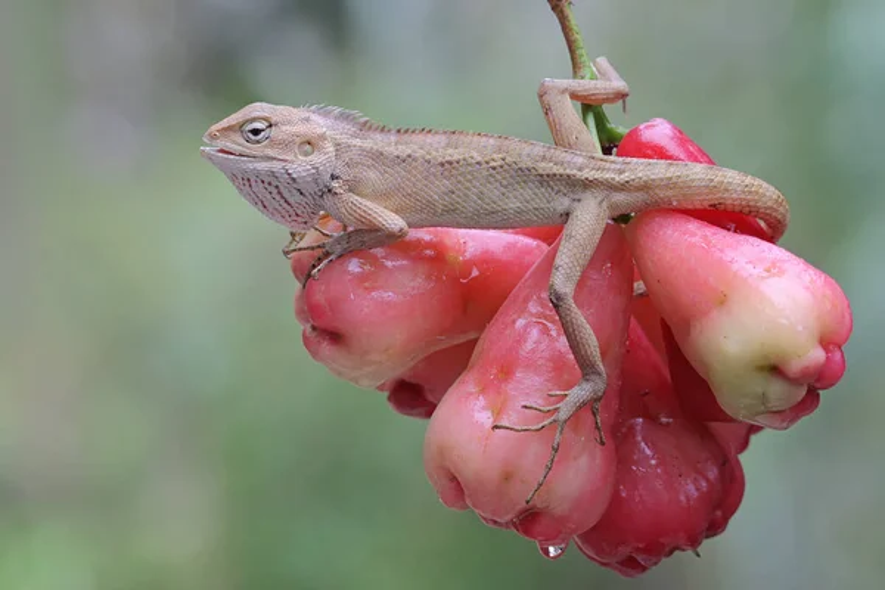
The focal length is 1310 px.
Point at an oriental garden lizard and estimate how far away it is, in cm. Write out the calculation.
Pixel: (472, 195)
Endpoints: (202, 151), (778, 235)
Span in pixels = sqrt((778 - 202)**2 + (235 - 151)**2) = 582 px
Actual span ~ 10.5 cm
Depth = focal length * actual span / span in pixels = 1310 * 10.5 / 582 = 23.6 cm
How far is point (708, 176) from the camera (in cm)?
22.9
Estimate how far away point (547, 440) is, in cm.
21.9
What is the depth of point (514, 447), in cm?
21.7
